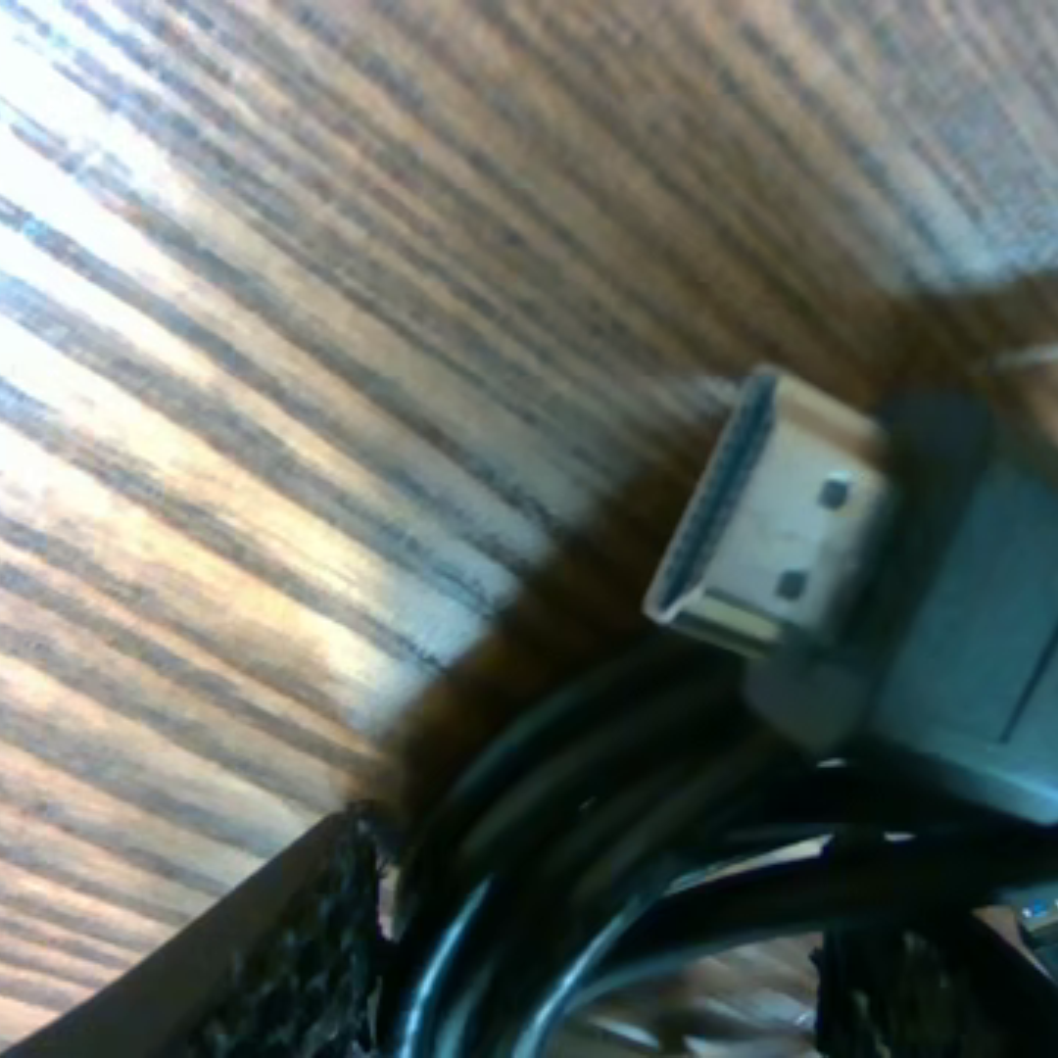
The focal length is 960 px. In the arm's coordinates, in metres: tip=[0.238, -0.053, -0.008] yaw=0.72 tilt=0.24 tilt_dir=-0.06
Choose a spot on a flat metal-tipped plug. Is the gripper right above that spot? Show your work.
Flat metal-tipped plug: at (847, 559)
Going straight down, the gripper lands at: (603, 869)
Gap right in the picture ≈ 0.014 m
Gap up in the picture ≈ 0.046 m
Picture right, in the arm's axes = (cos(yaw), sin(yaw)) = (cos(0.72), sin(0.72)) = (0.752, 0.659)
Picture up, in the arm's axes = (-sin(yaw), cos(yaw)) = (-0.659, 0.752)
Move = gap right × picture right + gap up × picture up = 0.014 × (0.752, 0.659) + 0.046 × (-0.659, 0.752) = (-0.020, 0.044) m
New position = tip + move = (0.238, -0.053) + (-0.020, 0.044) = (0.218, -0.009) m
Distance to move = √((-0.020)² + 0.044²) = 0.048 m
Lined up (within 0.02 m)? 0.048 ≥ 0.02, so no
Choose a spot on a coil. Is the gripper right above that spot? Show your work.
Coil: at (906, 853)
Going straight down, the gripper lands at: (603, 869)
Gap right in the picture ≈ 0.021 m
Gap up in the picture ≈ 0.018 m
Picture right, in the arm's axes = (cos(yaw), sin(yaw)) = (cos(0.72), sin(0.72)) = (0.752, 0.659)
Picture up, in the arm's axes = (-sin(yaw), cos(yaw)) = (-0.659, 0.752)
Move = gap right × picture right + gap up × picture up = 0.021 × (0.752, 0.659) + 0.018 × (-0.659, 0.752) = (0.004, 0.027) m
New position = tip + move = (0.238, -0.053) + (0.004, 0.027) = (0.242, -0.026) m
Distance to move = √(0.004² + 0.027²) = 0.027 m
Lined up (within 0.02 m)? 0.027 ≥ 0.02, so no
